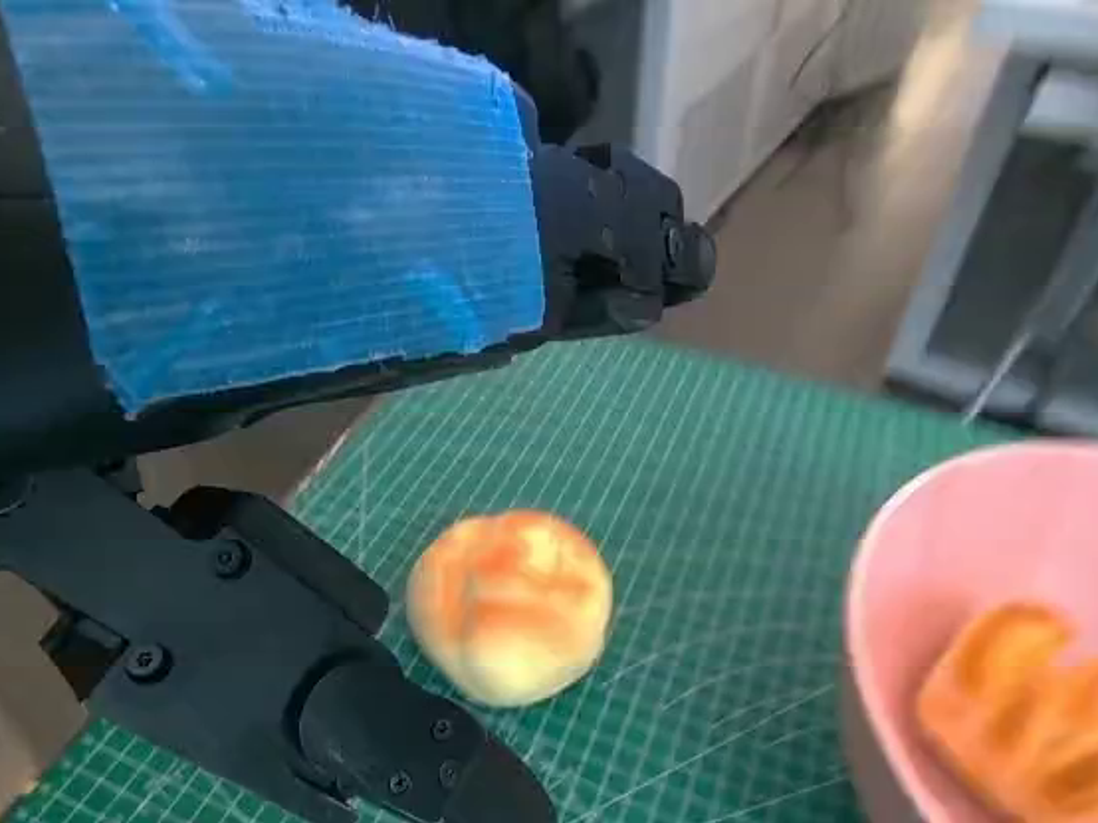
* **the round bun width (real):** 7.5 cm.
* **estimated 3D distance, the blue tape at pixel 292,183 to the pink bowl at pixel 1071,526:** 30.5 cm.
* **the blue tape or the round bun farther away:** The round bun.
